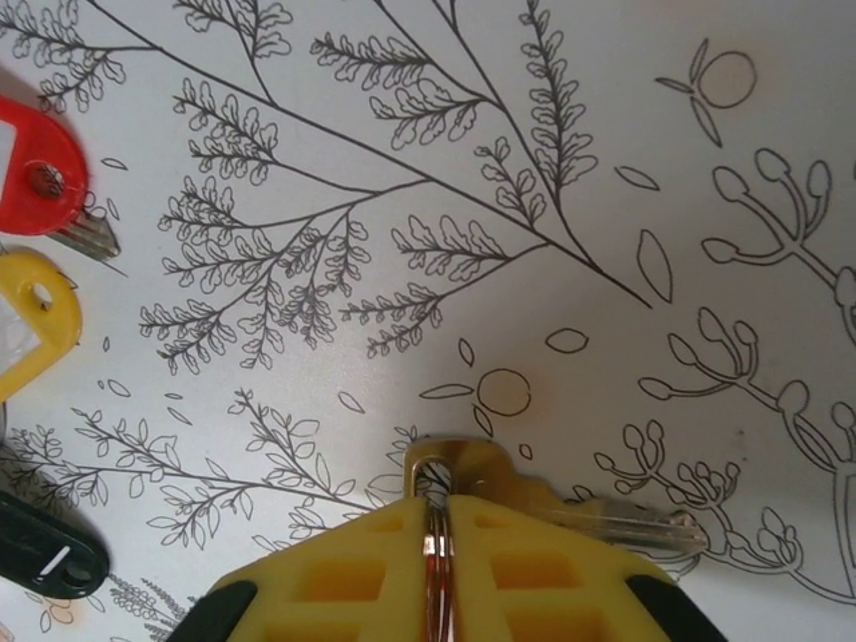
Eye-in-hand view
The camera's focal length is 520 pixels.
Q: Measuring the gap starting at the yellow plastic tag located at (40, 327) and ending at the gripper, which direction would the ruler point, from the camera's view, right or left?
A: Right
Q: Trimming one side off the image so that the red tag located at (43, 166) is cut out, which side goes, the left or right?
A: Left
